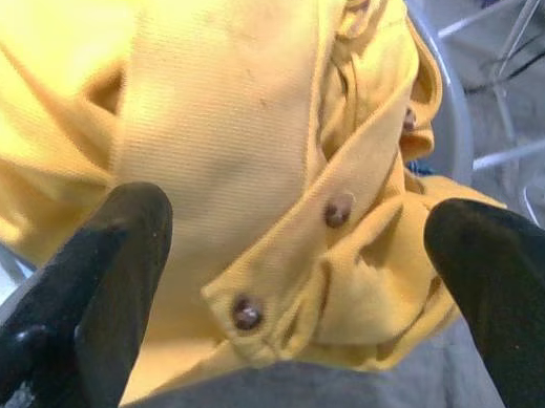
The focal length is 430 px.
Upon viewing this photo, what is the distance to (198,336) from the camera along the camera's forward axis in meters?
0.159

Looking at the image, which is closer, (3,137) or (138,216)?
(138,216)

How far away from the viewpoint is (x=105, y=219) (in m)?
0.079

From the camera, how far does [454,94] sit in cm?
30.7

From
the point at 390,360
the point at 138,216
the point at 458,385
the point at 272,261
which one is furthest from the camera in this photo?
the point at 458,385

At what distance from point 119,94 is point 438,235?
0.094 meters

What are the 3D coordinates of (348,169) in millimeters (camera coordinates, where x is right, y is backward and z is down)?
(28, -160, -13)

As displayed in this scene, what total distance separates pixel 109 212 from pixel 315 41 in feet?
0.327

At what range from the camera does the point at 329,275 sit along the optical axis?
155mm

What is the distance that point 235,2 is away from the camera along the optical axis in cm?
12.7

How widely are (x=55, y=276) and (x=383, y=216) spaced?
13.2 cm

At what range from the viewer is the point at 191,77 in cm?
12.2

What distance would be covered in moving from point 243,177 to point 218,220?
1.5cm

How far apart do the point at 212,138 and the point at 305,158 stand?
0.036 meters

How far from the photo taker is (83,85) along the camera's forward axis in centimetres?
12.0

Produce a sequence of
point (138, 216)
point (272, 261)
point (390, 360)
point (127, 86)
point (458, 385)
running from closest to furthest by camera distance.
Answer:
point (138, 216) → point (127, 86) → point (272, 261) → point (390, 360) → point (458, 385)

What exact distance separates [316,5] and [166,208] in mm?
95

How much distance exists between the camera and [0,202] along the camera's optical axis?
152 millimetres

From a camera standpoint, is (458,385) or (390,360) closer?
(390,360)

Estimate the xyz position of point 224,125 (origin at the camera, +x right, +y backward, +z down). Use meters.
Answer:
(-0.014, -0.126, -0.023)

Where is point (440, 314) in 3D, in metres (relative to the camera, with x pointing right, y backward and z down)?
(0.070, -0.180, 0.046)

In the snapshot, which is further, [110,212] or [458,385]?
[458,385]

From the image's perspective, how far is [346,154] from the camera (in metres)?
0.159
